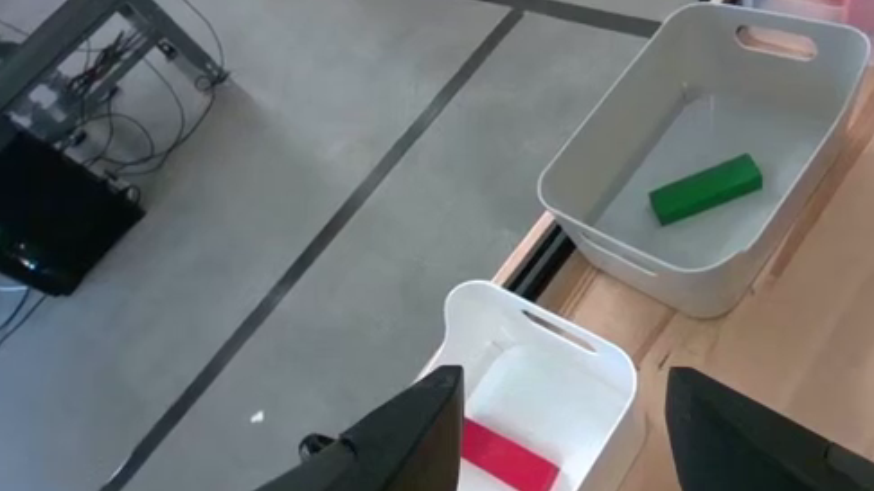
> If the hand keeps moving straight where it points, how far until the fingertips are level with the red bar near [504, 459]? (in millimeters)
Looks like 223 millimeters.
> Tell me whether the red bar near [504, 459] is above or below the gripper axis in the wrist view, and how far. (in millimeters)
That's 174 millimeters down, gripper frame.
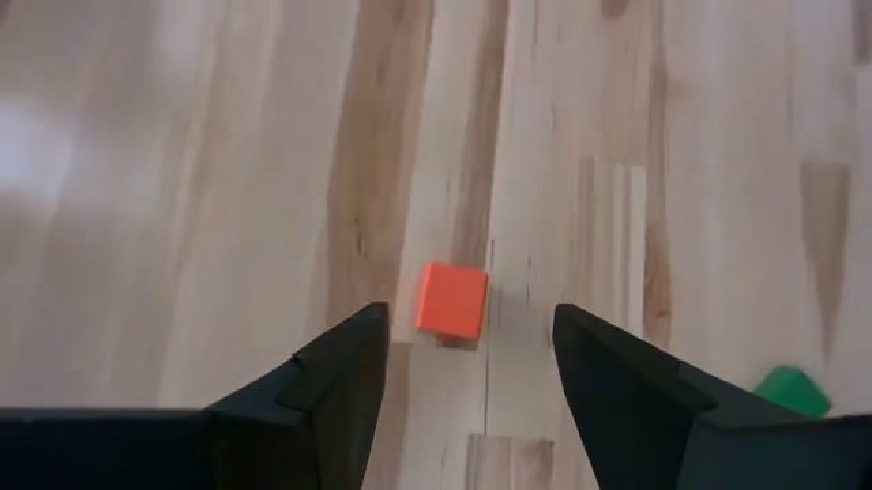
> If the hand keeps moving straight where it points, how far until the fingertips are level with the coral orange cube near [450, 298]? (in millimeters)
Looks like 86 millimeters.
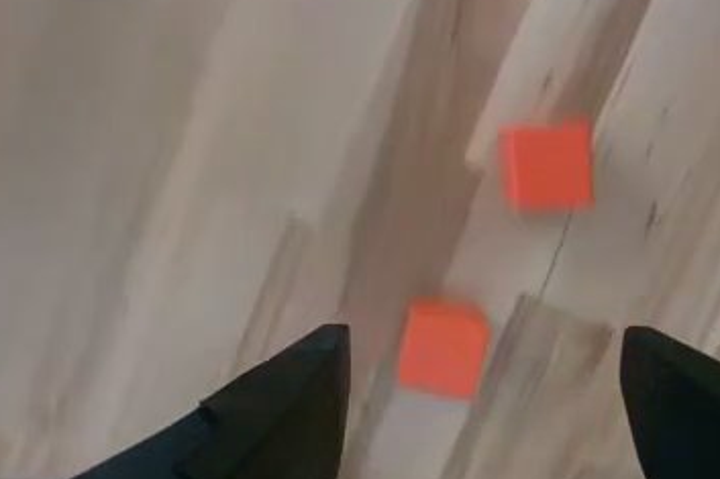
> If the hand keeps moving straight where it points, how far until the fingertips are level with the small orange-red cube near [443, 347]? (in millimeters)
Looks like 126 millimeters.
